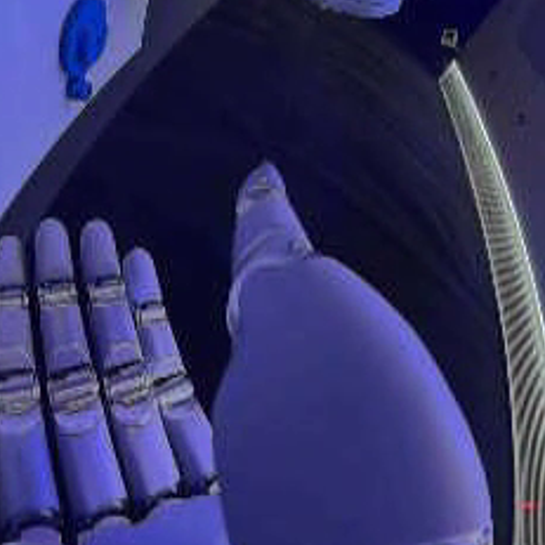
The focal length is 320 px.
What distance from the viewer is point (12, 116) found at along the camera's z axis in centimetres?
17.7

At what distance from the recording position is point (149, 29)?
39.9 centimetres

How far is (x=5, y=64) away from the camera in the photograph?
0.482 feet

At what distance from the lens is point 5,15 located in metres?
0.127

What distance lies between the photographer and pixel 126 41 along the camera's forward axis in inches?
12.60

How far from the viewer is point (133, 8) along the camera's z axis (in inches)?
11.73

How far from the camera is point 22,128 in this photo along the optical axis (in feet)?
0.638
